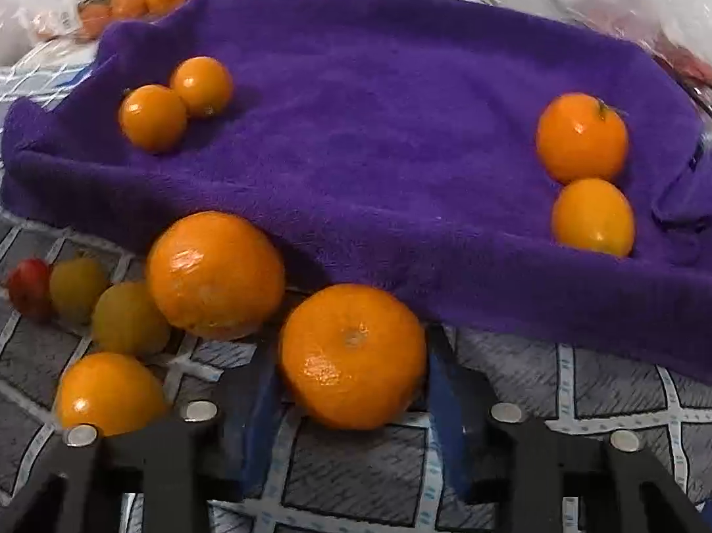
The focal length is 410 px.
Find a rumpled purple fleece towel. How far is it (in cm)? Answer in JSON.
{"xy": [380, 154], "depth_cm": 17.9}
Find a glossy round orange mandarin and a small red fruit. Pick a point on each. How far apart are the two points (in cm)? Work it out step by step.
Glossy round orange mandarin: pixel (353, 355), depth ~ 9.6 cm
Small red fruit: pixel (31, 286), depth ~ 11.9 cm
Offset in the image plane ~ 12.4 cm
Depth offset = 11.9 - 9.6 = 2.3 cm
Straight-line distance = sqrt(offset in the image plane**2 + depth offset**2) = sqrt(12.4**2 + 2.3**2) = 12.6 cm
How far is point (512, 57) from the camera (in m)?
0.23
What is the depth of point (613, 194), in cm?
12.3
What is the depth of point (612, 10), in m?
0.22
